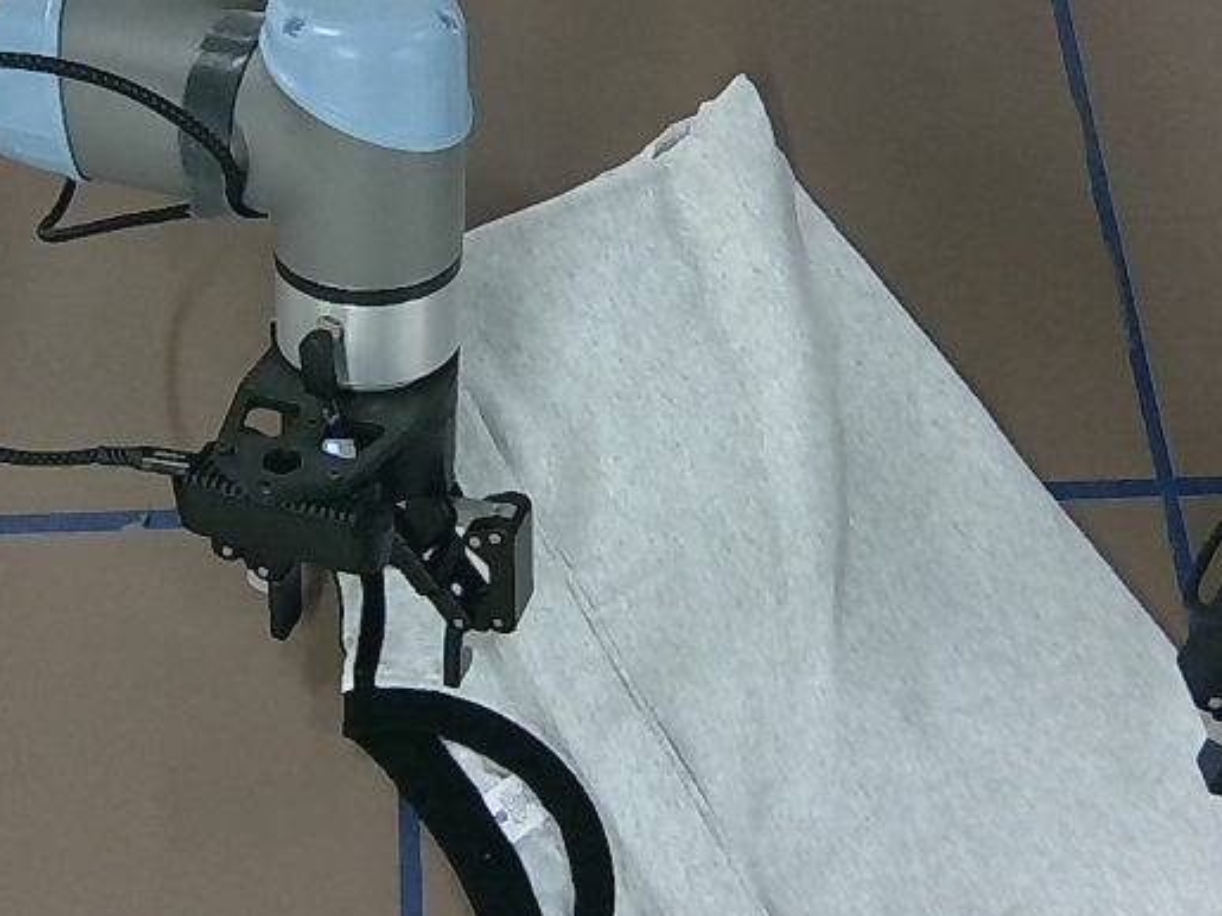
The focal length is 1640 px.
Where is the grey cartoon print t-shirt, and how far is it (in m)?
(874, 822), 0.770 m
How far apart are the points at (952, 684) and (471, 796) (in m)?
0.243
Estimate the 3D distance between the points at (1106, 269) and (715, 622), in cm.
30.9
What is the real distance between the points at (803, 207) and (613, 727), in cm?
30.2
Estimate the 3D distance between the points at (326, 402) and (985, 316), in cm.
41.9
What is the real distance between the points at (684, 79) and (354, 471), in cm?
41.5
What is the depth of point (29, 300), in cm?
87.5
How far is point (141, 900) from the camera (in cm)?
75.3
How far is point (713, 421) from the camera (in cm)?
85.5
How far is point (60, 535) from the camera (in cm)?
81.8
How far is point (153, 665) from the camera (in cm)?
79.9
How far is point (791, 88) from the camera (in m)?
0.952
